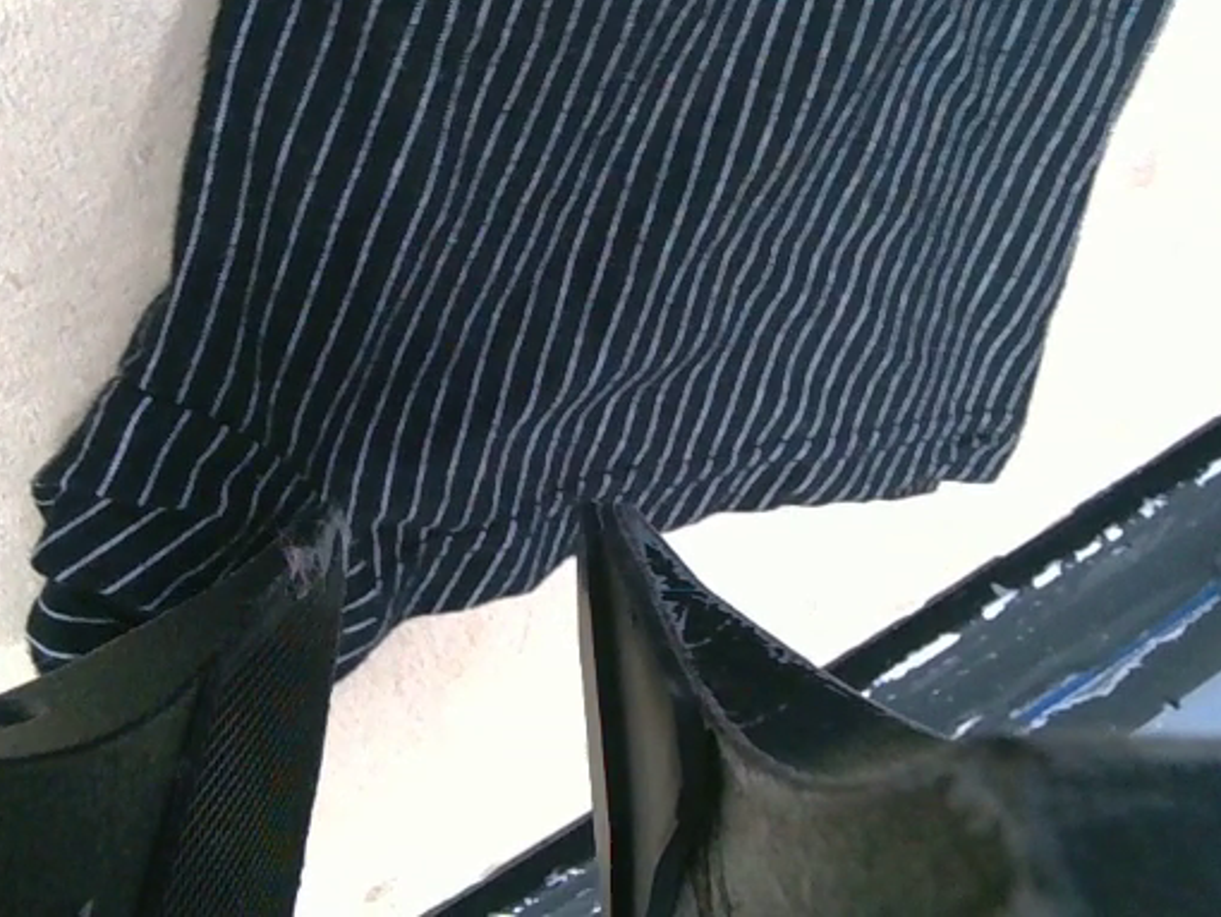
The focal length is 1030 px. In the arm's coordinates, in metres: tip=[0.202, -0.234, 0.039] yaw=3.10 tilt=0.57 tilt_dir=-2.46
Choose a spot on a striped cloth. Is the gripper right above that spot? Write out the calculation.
Striped cloth: pixel (681, 37)
Spot straight below the gripper: (415, 433)
Gap right in the image ≈ 0.046 m
Gap up in the image ≈ 0.061 m
Image right, in the arm's axes = (cos(yaw), sin(yaw)) = (cos(3.10), sin(3.10)) = (-0.999, 0.042)
Image up, in the arm's axes = (-sin(yaw), cos(yaw)) = (-0.042, -0.999)
Move = gap right * image right + gap up * image up = 0.046 * (-0.999, 0.042) + 0.061 * (-0.042, -0.999) = (-0.049, -0.059) m
Goal = tip + move = (0.202, -0.234) + (-0.049, -0.059) = (0.153, -0.293) m
Length of the move = sqrt((-0.049)^2 + (-0.059)^2) = 0.077 m
Lined up (within 0.02 m)? 0.077 >= 0.02, so no
